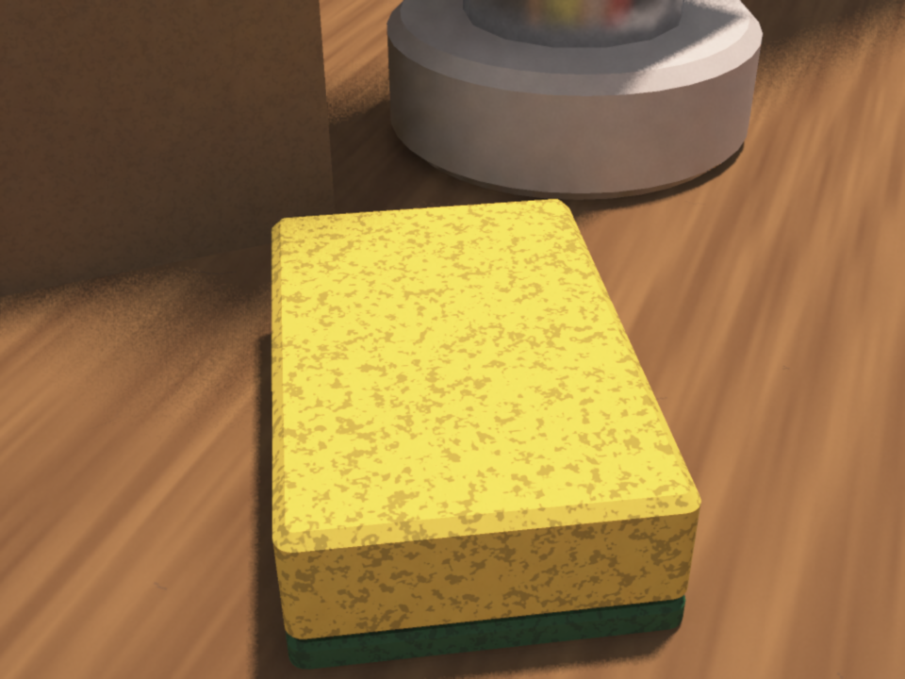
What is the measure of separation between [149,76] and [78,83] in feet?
0.050

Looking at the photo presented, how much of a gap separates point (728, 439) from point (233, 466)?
3.76 inches

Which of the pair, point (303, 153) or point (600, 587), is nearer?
point (600, 587)

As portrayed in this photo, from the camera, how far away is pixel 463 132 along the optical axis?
0.300 m

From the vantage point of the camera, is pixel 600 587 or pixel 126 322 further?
pixel 126 322

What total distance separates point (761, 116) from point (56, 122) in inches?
8.13

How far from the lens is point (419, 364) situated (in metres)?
0.196

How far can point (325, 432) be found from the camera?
0.593ft

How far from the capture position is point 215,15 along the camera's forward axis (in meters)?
0.251

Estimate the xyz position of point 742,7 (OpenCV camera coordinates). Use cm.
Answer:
(8.3, -9.5, 32.5)

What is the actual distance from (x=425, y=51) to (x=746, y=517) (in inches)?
6.20

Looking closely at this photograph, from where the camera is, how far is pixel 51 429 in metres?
0.227

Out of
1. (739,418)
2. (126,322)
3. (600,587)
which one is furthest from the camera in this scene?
(126,322)

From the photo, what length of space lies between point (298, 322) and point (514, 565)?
6.4 centimetres

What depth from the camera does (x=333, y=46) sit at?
0.400 m

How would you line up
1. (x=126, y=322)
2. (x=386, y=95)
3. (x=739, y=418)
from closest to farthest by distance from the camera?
(x=739, y=418) → (x=126, y=322) → (x=386, y=95)

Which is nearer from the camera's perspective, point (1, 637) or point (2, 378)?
point (1, 637)

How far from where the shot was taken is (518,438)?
0.179 meters

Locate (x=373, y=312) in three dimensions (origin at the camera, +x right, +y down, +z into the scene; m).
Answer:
(-0.014, -0.005, 0.209)

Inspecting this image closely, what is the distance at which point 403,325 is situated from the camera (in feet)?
0.674

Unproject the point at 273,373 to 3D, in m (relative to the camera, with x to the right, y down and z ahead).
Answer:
(-0.031, 0.006, 0.197)

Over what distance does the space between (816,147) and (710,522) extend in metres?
0.165

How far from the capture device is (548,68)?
0.288 metres
